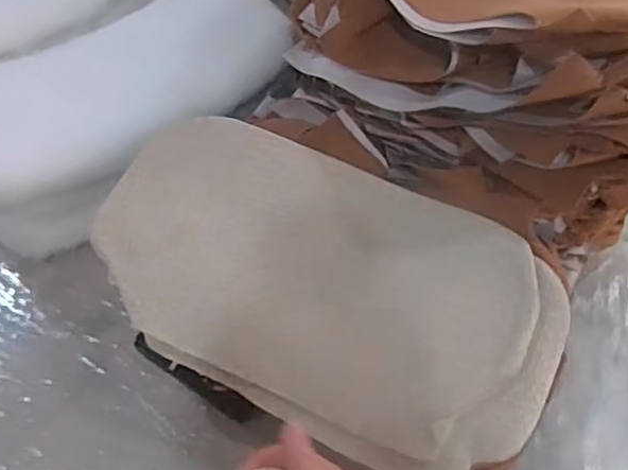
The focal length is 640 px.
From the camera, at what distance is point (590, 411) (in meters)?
0.69

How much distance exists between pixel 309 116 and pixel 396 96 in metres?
0.12

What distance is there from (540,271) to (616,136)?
0.15 meters

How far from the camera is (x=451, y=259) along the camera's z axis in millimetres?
658

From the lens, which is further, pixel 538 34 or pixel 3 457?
pixel 3 457

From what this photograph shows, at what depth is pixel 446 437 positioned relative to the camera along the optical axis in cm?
57.3

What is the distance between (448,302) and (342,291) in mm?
110

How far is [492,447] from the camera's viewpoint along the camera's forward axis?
1.863ft

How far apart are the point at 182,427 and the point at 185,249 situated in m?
0.19

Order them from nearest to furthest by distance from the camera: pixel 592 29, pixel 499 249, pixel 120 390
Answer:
pixel 592 29 → pixel 499 249 → pixel 120 390

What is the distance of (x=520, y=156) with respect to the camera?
2.168 ft

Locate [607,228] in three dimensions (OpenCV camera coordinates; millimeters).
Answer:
(368, -7, 772)

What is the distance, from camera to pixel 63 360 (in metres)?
0.76

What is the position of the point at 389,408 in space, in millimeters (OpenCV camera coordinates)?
(71, 158, 597)

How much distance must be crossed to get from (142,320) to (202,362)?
0.07 meters

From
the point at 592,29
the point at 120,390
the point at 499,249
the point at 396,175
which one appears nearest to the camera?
the point at 592,29

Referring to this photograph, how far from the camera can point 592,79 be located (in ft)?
1.87

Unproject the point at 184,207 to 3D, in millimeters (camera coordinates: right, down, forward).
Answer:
(-139, -31, 706)

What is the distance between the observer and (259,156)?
2.423 ft

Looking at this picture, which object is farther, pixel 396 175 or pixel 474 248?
pixel 396 175

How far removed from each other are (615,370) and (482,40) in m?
0.39

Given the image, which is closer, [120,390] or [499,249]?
[499,249]

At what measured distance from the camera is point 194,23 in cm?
87.0
